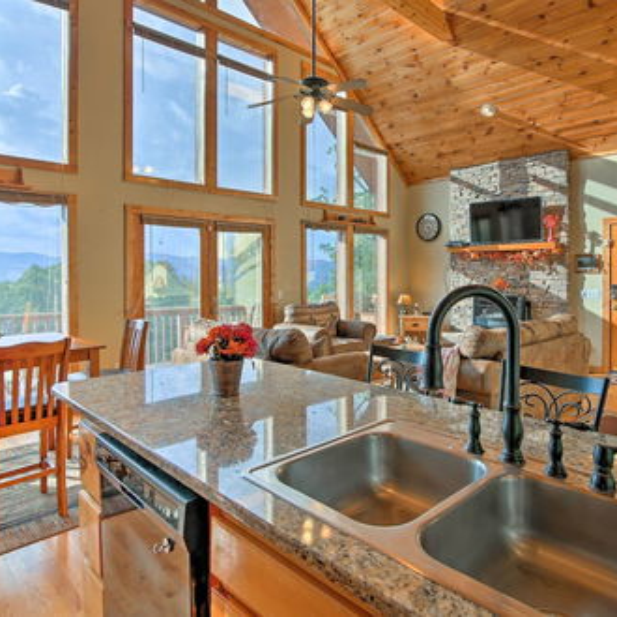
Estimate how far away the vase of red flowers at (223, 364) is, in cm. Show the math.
Edge pixels: (226, 323), (226, 397)
Real size ~ 26.3 cm
Apparent size = 397 - 323 = 74 px
Focal length ~ 470 px
Depth = focal length * real size / apparent size = 470 * 26.3 / 74 = 167.0 cm
